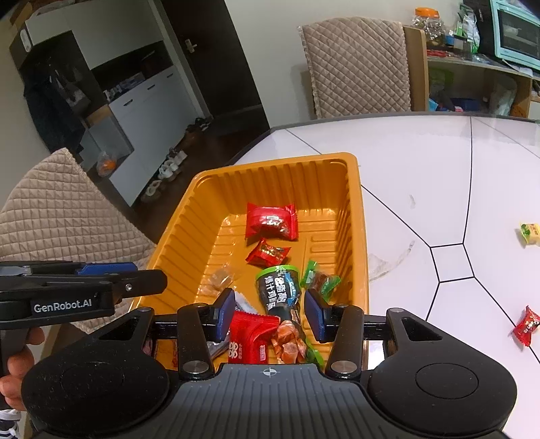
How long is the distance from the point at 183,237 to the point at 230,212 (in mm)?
93

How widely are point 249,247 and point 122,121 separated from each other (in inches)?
82.87

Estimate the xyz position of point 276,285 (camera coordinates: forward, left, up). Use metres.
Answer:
(0.244, -0.006, -0.051)

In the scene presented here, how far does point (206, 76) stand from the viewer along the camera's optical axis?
8.317 ft

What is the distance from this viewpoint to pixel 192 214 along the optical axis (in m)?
0.31

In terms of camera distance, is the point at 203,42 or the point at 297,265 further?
the point at 203,42

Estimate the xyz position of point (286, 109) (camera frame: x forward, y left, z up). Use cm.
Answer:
(129.3, -9.3, 69.1)

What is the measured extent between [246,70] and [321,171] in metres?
2.74

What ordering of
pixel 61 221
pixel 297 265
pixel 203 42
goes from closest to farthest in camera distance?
pixel 297 265
pixel 61 221
pixel 203 42

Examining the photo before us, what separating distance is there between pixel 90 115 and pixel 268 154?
2.09 meters

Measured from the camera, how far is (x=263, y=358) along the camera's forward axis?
198 millimetres

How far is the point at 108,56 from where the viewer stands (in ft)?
4.69

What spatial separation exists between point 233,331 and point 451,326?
0.672ft

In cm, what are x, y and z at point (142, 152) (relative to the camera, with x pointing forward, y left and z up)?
(199.6, 115.5, 72.9)

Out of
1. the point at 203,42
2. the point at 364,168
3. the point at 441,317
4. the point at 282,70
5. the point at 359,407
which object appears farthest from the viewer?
the point at 203,42

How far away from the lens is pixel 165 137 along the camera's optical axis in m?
2.28

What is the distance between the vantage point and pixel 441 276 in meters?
0.22

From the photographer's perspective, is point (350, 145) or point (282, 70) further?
point (282, 70)

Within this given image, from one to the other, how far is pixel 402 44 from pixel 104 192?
2.13 metres

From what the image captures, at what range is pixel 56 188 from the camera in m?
0.56

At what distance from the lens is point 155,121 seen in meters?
2.11

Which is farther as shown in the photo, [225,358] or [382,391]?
[225,358]

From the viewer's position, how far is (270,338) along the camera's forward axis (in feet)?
0.72
